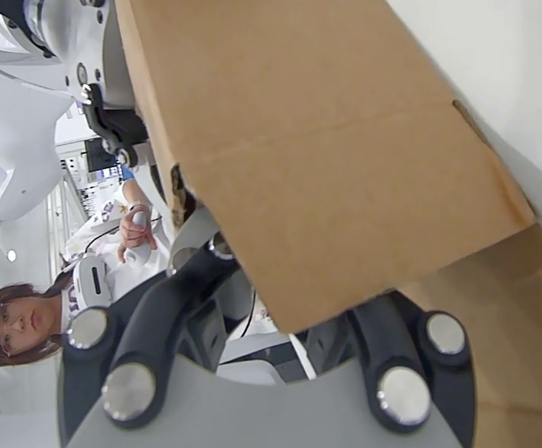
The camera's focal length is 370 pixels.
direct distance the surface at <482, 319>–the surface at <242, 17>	116 mm
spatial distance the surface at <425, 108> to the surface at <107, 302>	1017 mm
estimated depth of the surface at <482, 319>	117 mm
